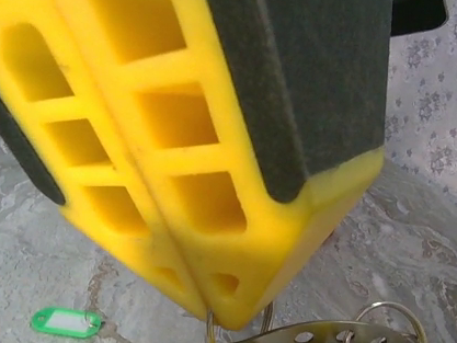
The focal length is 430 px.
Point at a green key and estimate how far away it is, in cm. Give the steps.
Position in the image: (66, 322)
Endpoints: (32, 318), (101, 327)
Size in pixels = √((101 − 32)² + (327 − 318)²) = 70 px
Real size ≈ 5.0 cm
Depth = focal length × real size / size in pixels = 430 × 5.0 / 70 = 30.7 cm
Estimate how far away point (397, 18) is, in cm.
13.1
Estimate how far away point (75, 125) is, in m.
0.06
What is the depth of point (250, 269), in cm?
6.2
